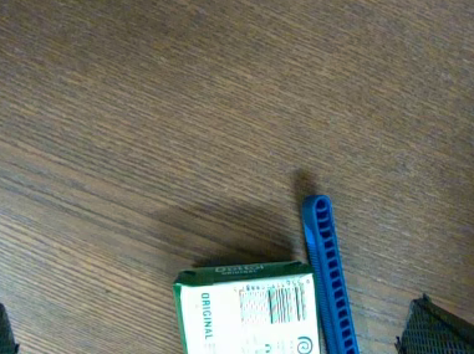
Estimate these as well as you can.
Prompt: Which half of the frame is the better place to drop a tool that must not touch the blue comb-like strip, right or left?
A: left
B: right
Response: A: left

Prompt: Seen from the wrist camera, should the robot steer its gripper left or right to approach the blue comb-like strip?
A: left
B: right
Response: B: right

